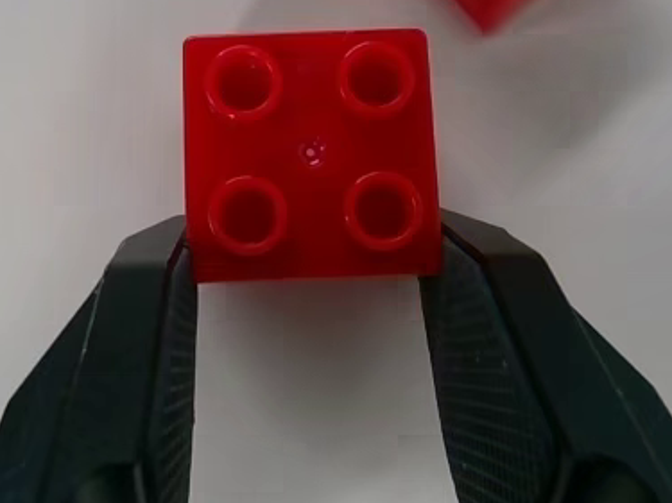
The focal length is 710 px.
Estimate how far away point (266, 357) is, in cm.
9.3
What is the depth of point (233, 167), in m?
0.087
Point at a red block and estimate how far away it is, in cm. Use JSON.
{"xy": [309, 127], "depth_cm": 8.7}
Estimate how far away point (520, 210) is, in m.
0.104
